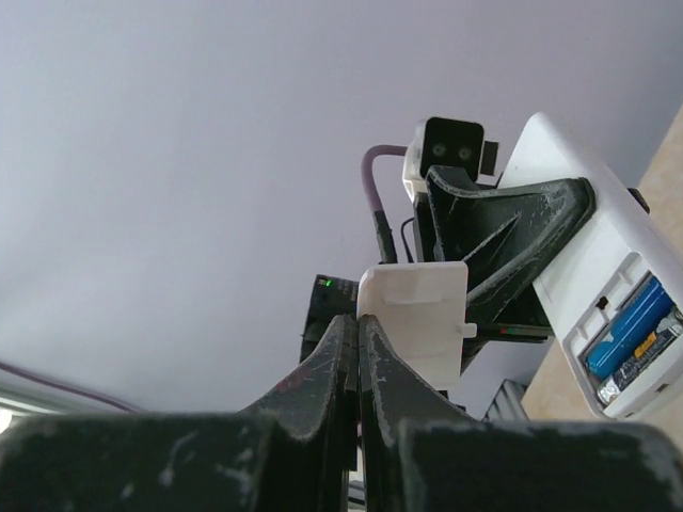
Does the point at 531,330 appear deeper in the image than the point at 231,390? No
Checking: how far is the point at 474,196 from my camera right now? 219 millimetres
Can you tell how far the point at 457,94 is from the camera? 585 millimetres
the camera and the point at 527,406 less than 300 millimetres apart? No
Using depth, how far is the point at 474,196 from the point at 527,406? 534 millimetres
What distance is the point at 339,180 from the camera at? 632 millimetres
